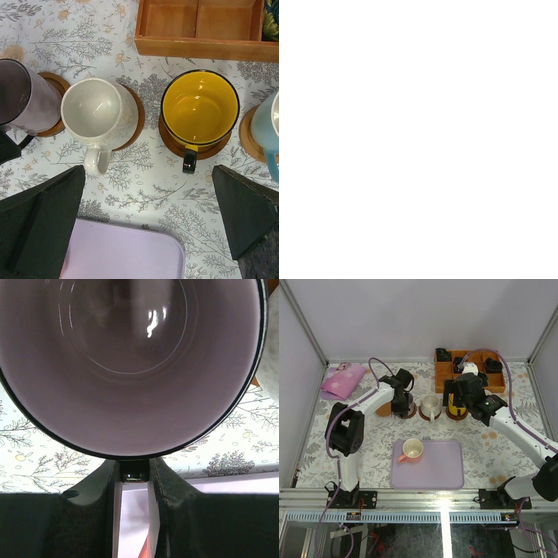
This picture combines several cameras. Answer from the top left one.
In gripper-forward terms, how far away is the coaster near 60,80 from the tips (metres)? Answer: Something like 0.235 m.
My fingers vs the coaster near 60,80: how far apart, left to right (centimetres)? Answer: 14.7 cm left, more or less.
